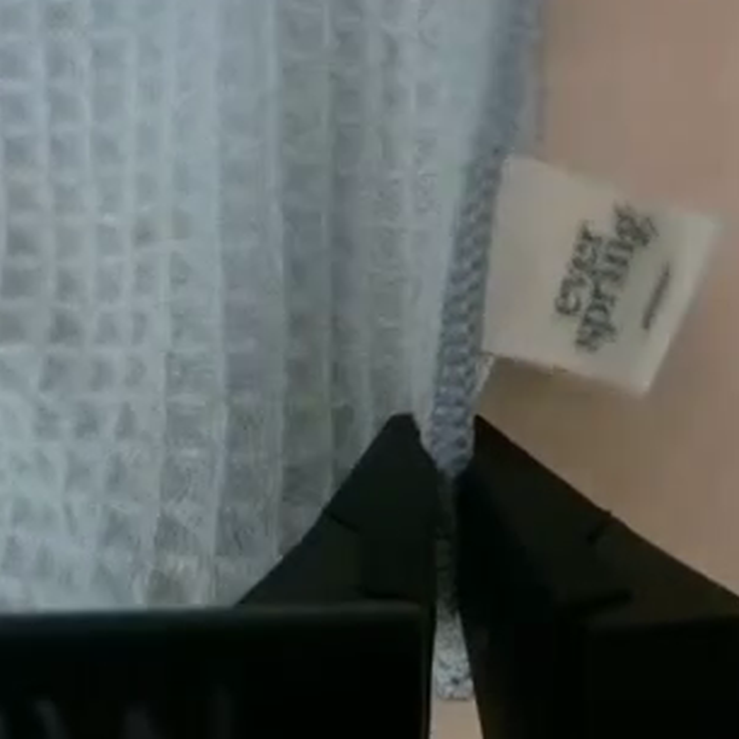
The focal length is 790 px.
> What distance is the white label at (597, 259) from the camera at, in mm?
110 mm
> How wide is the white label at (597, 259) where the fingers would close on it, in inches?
1.1 in
